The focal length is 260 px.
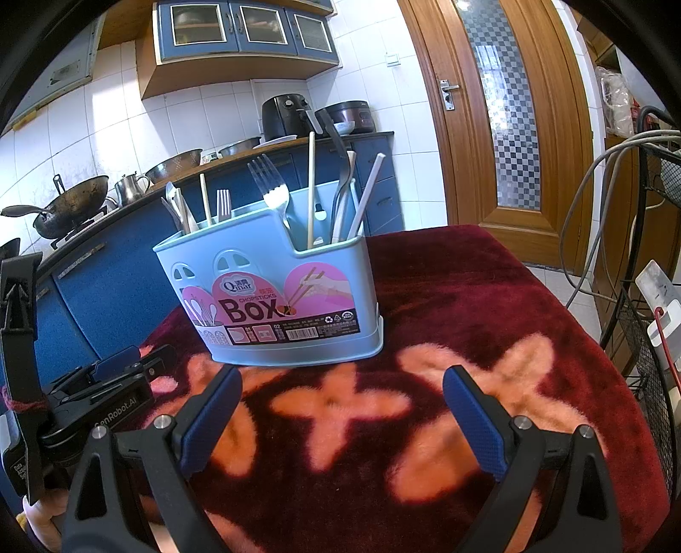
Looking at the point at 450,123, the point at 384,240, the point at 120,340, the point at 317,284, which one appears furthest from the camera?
the point at 450,123

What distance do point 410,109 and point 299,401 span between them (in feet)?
5.05

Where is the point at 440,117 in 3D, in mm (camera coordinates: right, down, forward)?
(527, -952, 1080)

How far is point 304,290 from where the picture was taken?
0.19 metres

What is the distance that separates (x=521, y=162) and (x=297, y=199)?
1.36 m

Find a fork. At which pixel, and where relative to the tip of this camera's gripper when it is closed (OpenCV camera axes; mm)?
[273,192], offset (-62, -128, 83)

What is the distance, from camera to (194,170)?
0.57 metres

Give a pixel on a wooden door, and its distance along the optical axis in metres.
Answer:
(511, 128), 0.900 metres

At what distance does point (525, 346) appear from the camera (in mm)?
181

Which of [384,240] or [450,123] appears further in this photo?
[450,123]

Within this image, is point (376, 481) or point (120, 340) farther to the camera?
point (120, 340)

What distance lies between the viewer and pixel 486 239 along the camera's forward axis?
36.8 centimetres

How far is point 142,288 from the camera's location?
53.3 centimetres

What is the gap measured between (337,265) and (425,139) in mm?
1423

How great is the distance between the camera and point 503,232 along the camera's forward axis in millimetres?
1228

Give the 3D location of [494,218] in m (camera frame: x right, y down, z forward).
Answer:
(0.854, -0.432, 1.234)

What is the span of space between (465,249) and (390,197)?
46.53 inches

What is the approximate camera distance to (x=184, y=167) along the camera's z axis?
2.165ft

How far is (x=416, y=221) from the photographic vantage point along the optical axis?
1558 mm
